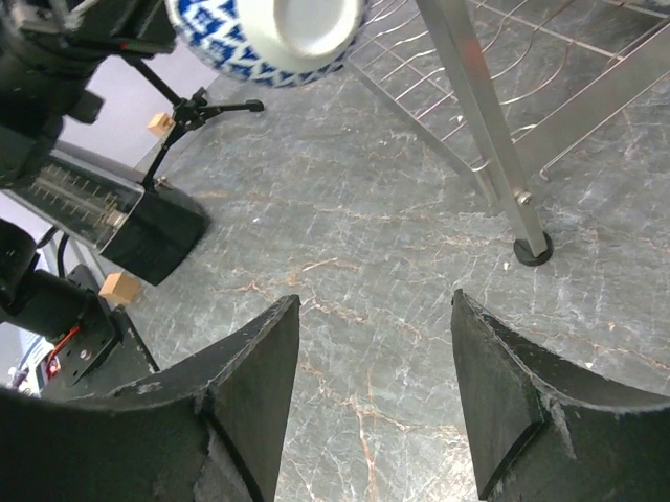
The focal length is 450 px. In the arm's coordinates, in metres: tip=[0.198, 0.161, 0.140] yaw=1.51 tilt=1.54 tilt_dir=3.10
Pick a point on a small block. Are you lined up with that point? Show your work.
Small block: pixel (118, 292)
Where the gripper would land if it went straight down: (493, 415)
Offset right in the image ≈ -0.381 m
Offset up in the image ≈ 0.182 m
Image right, in the arm's axes = (cos(yaw), sin(yaw)) = (cos(1.51), sin(1.51)) = (0.061, 0.998)
Image up, in the arm's axes = (-sin(yaw), cos(yaw)) = (-0.998, 0.061)
Move = offset right × image right + offset up × image up = -0.381 × (0.061, 0.998) + 0.182 × (-0.998, 0.061) = (-0.205, -0.369) m
Target = tip + move = (0.198, 0.161) + (-0.205, -0.369) = (-0.007, -0.208) m
Length of the move = √((-0.205)² + (-0.369)²) = 0.422 m
Lined up (within 0.02 m)? 0.422 ≥ 0.02, so no
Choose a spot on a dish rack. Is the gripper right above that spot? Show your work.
Dish rack: pixel (507, 75)
Where the gripper would land if it went straight down: (493, 415)
Offset right in the image ≈ 0.056 m
Offset up in the image ≈ 0.278 m
Image right, in the arm's axes = (cos(yaw), sin(yaw)) = (cos(1.51), sin(1.51)) = (0.061, 0.998)
Image up, in the arm's axes = (-sin(yaw), cos(yaw)) = (-0.998, 0.061)
Move = offset right × image right + offset up × image up = 0.056 × (0.061, 0.998) + 0.278 × (-0.998, 0.061) = (-0.274, 0.073) m
Target = tip + move = (0.198, 0.161) + (-0.274, 0.073) = (-0.076, 0.234) m
Length of the move = √((-0.274)² + 0.073²) = 0.284 m
Lined up (within 0.02 m)? 0.284 ≥ 0.02, so no
